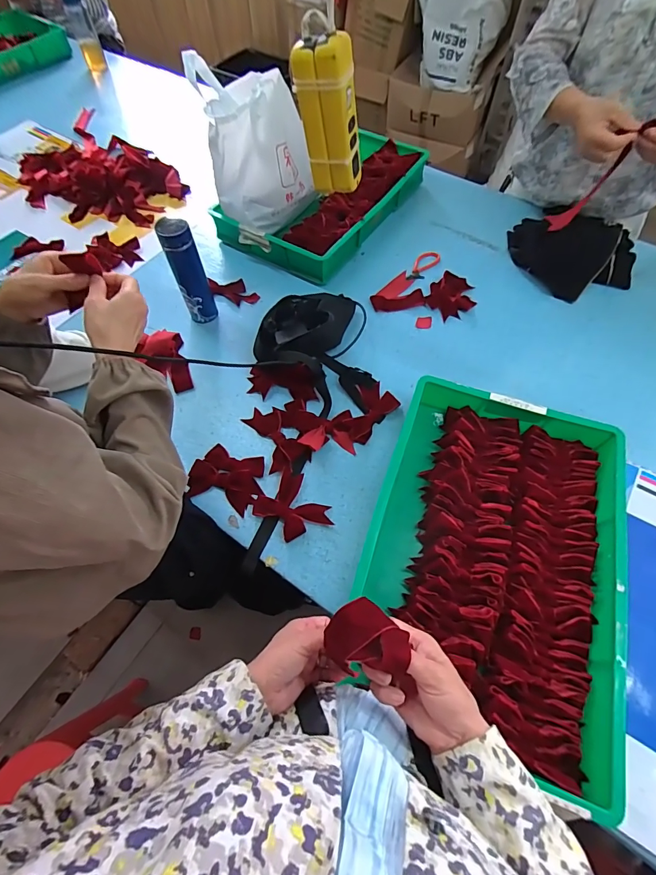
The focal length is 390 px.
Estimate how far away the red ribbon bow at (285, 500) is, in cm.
70.0
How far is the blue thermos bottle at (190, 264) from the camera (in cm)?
84.7
